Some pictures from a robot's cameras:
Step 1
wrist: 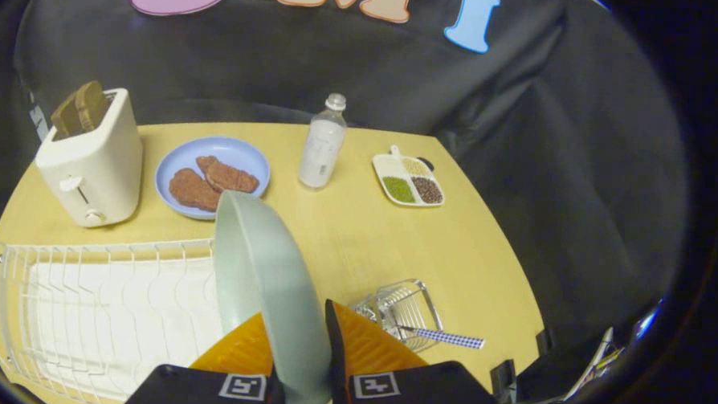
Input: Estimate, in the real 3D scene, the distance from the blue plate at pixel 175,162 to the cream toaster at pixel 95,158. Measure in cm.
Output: 20.7
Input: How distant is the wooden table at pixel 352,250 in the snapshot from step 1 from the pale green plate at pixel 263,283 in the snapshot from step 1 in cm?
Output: 35.0
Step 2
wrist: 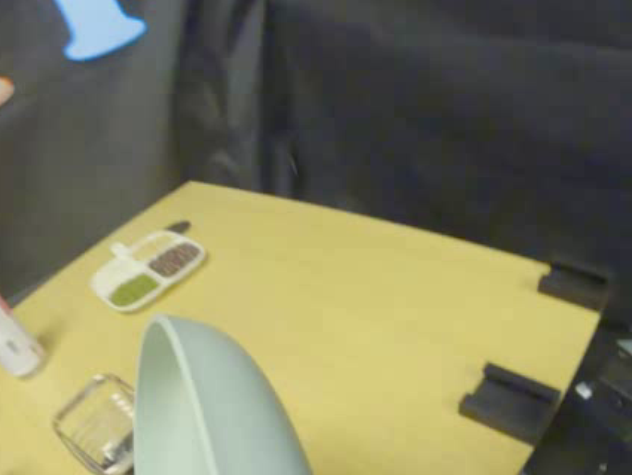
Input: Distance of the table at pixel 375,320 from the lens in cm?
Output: 51.3
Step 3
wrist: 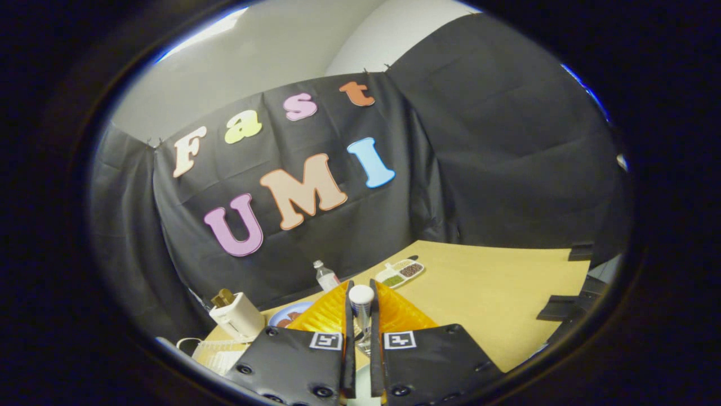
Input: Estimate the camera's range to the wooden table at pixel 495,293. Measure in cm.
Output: 28.7
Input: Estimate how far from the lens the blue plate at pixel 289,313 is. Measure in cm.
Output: 54.7
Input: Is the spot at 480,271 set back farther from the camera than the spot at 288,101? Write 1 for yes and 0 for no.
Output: 0
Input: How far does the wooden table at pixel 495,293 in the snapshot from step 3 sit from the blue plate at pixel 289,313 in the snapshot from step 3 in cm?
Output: 66.6
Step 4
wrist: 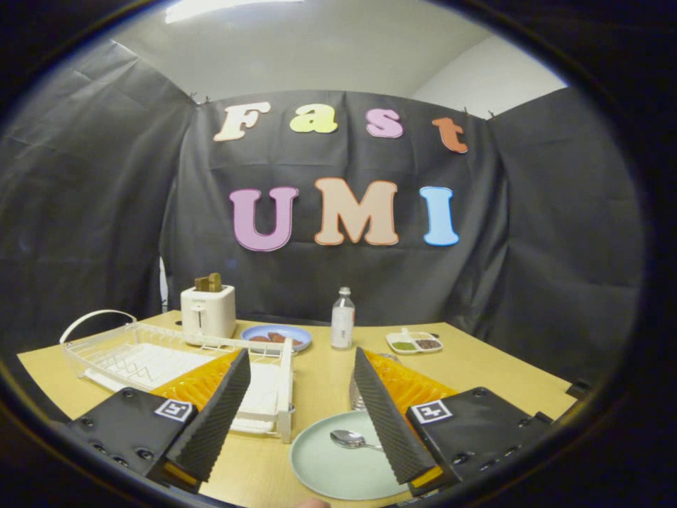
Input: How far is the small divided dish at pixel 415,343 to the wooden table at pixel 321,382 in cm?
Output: 33.8
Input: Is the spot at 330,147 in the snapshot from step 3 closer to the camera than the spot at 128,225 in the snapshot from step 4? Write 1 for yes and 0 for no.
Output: 0
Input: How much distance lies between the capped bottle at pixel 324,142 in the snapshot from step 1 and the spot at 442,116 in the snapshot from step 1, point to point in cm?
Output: 63.6
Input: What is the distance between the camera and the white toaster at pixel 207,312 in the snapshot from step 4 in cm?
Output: 48.1
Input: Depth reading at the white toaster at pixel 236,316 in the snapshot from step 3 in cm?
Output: 35.2
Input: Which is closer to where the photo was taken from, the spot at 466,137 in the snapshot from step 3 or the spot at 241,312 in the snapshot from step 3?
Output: spot at 241,312 in the snapshot from step 3
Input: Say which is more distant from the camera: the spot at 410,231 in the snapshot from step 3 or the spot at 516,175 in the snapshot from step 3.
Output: spot at 410,231 in the snapshot from step 3
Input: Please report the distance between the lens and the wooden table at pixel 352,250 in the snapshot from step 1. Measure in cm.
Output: 42.9
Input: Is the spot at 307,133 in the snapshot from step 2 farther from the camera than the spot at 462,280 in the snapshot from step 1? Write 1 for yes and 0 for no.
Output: 1
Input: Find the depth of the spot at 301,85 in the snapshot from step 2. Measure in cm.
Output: 118.3
